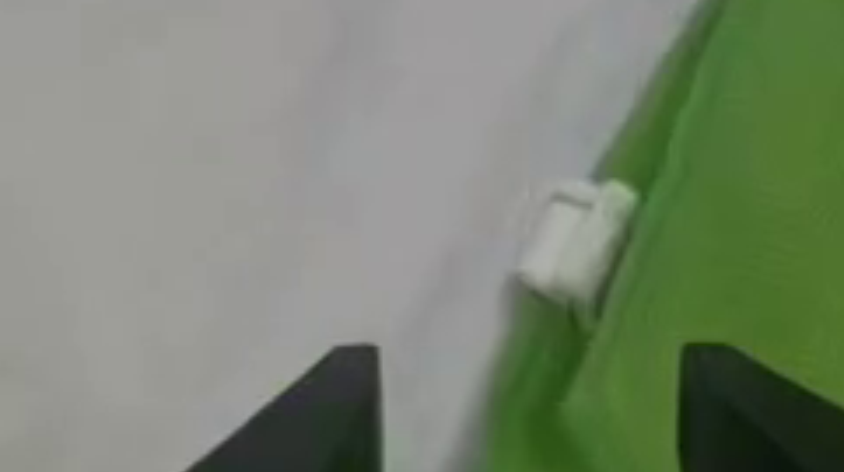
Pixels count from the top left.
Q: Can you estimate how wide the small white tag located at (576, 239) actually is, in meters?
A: I'd put it at 0.015m.
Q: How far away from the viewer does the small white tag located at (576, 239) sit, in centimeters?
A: It's roughly 18.9cm from the lens.
